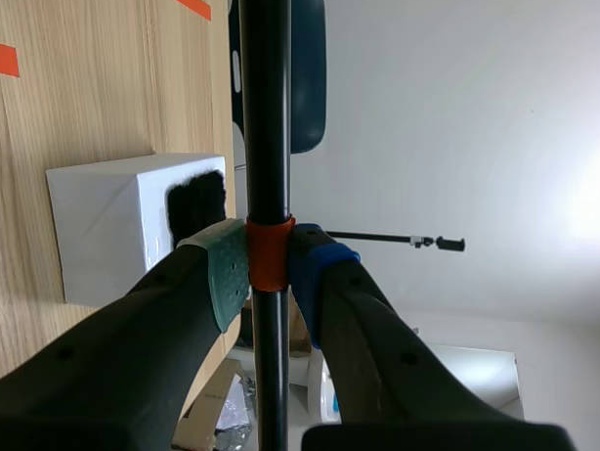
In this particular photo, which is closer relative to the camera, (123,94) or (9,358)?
(9,358)

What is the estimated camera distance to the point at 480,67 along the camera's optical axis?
50.85 inches

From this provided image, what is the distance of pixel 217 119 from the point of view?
574 mm

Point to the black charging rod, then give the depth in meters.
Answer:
(265, 120), 0.104 meters

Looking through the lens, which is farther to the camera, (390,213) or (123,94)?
(390,213)

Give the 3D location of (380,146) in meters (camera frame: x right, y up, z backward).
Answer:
(0.320, 0.315, -1.516)

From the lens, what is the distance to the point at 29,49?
10.64 inches

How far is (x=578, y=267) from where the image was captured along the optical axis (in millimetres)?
1695

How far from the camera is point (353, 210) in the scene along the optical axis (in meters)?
1.725

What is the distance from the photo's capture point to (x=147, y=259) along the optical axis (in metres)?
0.285

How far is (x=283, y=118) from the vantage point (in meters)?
0.106

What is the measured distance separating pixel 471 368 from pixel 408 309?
487 mm

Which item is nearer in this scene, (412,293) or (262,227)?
(262,227)

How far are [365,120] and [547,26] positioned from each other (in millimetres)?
647

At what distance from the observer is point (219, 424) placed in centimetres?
194.0

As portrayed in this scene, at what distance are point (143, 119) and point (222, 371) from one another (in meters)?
1.980

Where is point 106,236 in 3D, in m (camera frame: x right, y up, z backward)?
(-0.144, -0.008, -0.285)

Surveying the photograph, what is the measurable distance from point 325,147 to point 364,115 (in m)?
0.201
